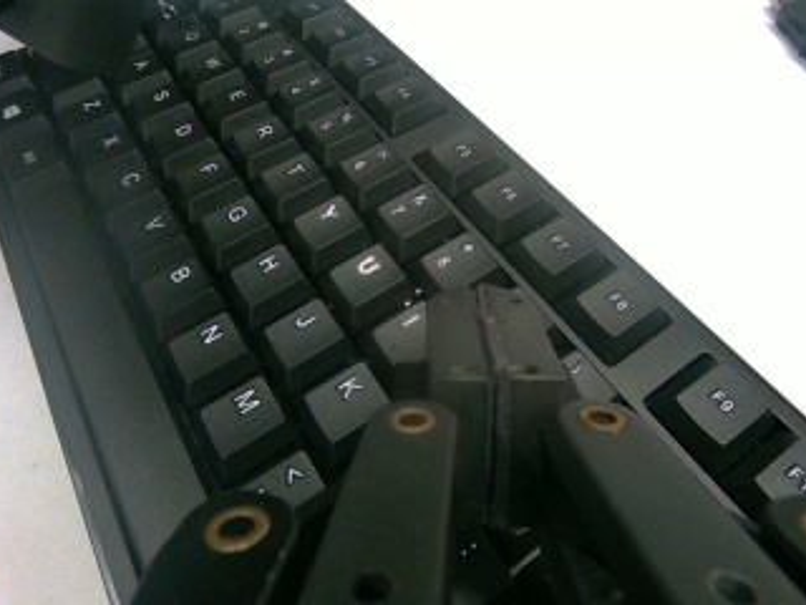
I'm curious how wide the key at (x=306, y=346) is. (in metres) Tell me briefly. Close to 0.016 m.
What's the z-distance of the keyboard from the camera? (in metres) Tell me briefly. Around 0.147 m.
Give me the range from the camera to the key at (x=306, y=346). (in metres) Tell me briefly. Roughly 0.116 m.
